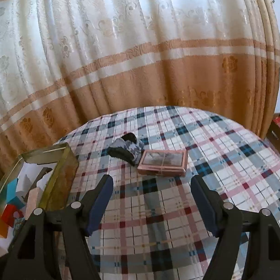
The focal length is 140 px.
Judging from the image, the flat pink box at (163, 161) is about 0.073 m long.
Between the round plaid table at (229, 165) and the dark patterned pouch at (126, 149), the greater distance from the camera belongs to the dark patterned pouch.
